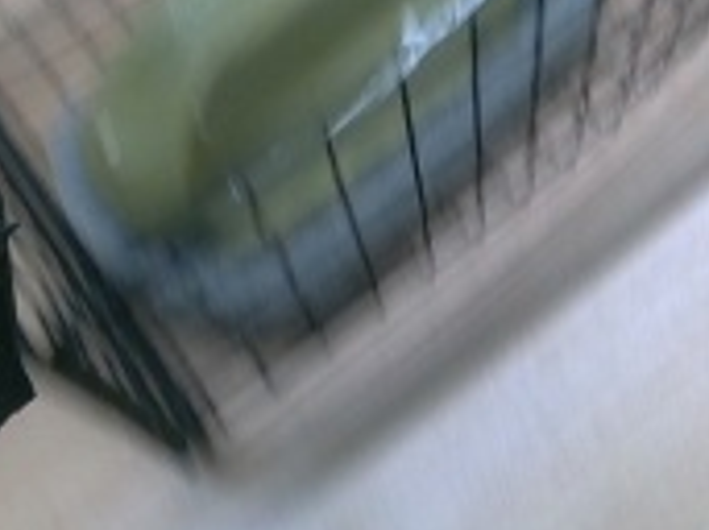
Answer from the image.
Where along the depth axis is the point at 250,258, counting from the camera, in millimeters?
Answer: 176mm
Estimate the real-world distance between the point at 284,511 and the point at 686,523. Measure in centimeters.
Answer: 7.5cm
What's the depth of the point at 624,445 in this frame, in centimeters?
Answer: 17.8cm
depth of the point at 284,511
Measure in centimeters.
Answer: 18.2cm
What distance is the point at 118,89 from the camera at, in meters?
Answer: 0.169m
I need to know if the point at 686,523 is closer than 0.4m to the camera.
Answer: yes
